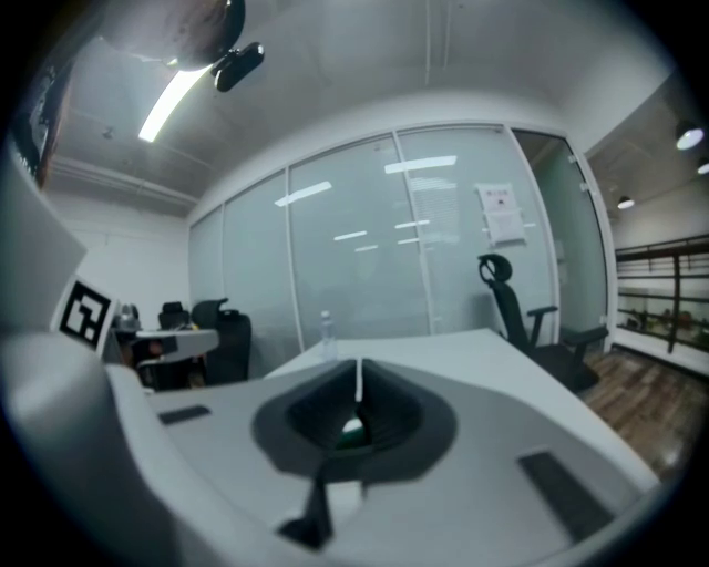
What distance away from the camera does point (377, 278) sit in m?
1.214

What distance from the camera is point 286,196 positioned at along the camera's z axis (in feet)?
4.774

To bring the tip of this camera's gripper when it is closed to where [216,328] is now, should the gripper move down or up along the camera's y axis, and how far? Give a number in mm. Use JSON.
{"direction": "down", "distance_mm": 166}

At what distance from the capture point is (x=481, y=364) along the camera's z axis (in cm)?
46.0

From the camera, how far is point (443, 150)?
1070 mm

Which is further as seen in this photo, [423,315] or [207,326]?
[423,315]

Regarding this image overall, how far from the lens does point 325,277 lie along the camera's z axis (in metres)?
1.330

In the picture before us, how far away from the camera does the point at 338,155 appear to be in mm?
1316

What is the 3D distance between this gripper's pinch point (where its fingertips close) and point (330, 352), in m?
0.672

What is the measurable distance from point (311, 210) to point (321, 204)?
0.108 meters

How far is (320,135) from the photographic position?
1.384 m

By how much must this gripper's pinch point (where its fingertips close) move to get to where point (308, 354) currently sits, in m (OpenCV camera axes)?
(-0.254, 0.345, 0.703)

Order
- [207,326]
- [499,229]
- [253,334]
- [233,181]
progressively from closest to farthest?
1. [207,326]
2. [499,229]
3. [253,334]
4. [233,181]

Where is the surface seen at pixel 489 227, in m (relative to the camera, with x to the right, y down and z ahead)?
(0.952, -0.378, 0.991)

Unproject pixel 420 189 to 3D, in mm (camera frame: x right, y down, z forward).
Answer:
(475, -683, 1130)

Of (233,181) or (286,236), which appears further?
(233,181)

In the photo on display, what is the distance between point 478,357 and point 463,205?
1.047 metres

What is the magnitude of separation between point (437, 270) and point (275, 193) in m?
1.692

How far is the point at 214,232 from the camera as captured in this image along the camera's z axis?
5.934ft

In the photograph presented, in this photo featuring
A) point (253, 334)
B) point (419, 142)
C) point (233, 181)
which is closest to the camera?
point (419, 142)

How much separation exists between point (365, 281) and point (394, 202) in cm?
65.2

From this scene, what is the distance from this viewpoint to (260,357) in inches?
60.79

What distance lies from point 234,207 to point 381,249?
1.916 m

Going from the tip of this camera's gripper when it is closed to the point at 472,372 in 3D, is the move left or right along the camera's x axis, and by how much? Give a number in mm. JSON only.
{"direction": "right", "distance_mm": 378}

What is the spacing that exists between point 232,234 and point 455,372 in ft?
7.794

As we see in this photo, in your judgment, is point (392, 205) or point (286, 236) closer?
point (392, 205)

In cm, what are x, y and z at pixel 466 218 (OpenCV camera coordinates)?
(79.3, -44.3, 104.1)
